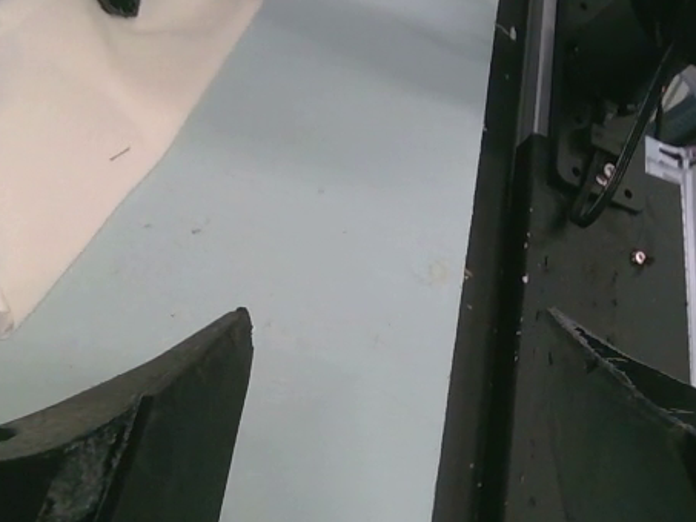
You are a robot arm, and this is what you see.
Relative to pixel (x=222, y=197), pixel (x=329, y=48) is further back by 5.0cm.
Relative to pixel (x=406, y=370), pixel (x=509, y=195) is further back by 7.0cm.
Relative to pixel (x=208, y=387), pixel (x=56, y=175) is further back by 13.8cm.
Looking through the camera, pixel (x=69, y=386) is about 24.2cm away.
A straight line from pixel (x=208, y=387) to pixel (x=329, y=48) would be 26.1cm long.
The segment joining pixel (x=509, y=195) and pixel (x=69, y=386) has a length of 25.3cm.
